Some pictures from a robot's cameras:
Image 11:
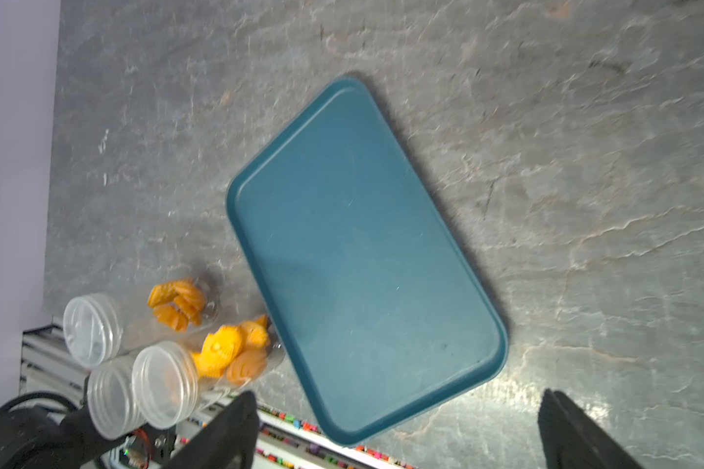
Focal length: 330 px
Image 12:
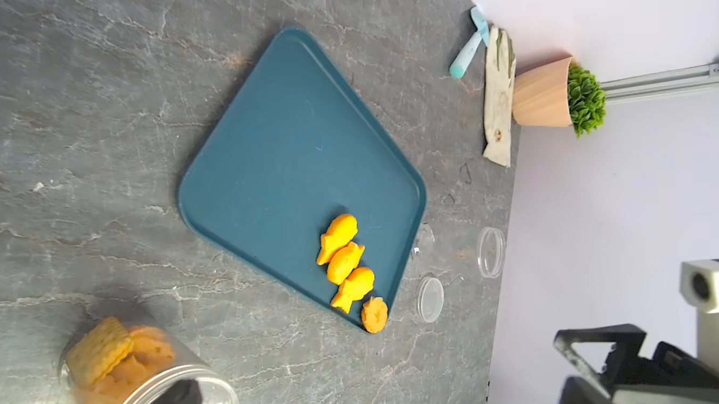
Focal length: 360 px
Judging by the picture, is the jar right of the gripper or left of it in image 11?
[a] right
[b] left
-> b
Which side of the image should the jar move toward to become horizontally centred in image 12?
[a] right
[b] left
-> a
